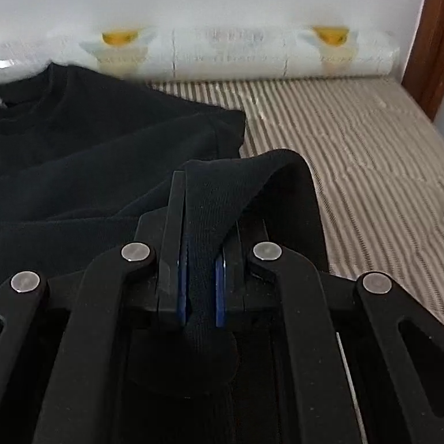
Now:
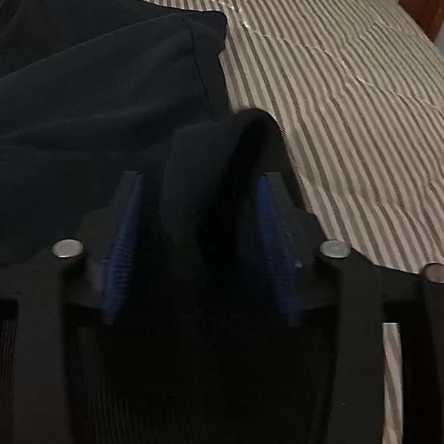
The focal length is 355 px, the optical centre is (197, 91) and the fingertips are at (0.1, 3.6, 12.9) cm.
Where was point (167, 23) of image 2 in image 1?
[195, 121]
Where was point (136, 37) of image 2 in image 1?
[170, 132]
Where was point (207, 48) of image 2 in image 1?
[229, 145]
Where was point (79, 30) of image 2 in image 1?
[118, 123]
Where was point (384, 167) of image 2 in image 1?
[377, 240]
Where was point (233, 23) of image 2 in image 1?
[251, 116]
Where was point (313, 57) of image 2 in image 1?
[320, 144]
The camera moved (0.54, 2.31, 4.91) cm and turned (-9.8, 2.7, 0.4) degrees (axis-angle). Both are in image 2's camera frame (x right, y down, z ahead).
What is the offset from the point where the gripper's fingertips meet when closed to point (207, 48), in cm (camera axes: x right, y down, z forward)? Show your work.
Match in image 1: (229, 145)
Lens distortion: small
With the camera's turn undone = (229, 145) rotated by (9.8, -2.7, -0.4) degrees = (212, 84)
Disparity in y = 84 - 48 = 36 px
Pixels from centre = 84 - 91 = -7 px
Depth = (focal length * move down - pixels from centre * move ahead) / disparity = (355 * 2.31 - (-7) * 4.91) / 36 = (820.05 - (-34.37)) / 36 = 854.42 / 36 = 23.7 cm
Right of the camera = (x - centre x) * depth / focal length = (207 - 197) * 23.7 / 355 = 0.7 cm
Down from the camera = (y - centre y) * depth / focal length = (48 - 91) * 23.7 / 355 = -2.9 cm
From the fingertips = (right, down, depth) - fingertips = (0.7, -2.9, 23.7) - (0.1, 3.6, 12.9) = (0.6, -6.5, 10.8) cm
Between the fingers? no
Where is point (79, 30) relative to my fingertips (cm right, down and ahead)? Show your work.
Match in image 1: (118, 123)
Lens distortion: too large to triangulate
Estimated depth ~ 26.5 cm
Right of the camera ~ -9.2 cm
Down from the camera ~ -4.8 cm
From the fingertips = (right, down, depth) - fingertips = (-9.2, -4.8, 26.5) - (0.1, 3.6, 12.9) = (-9.3, -8.4, 13.6) cm
Between the fingers? no
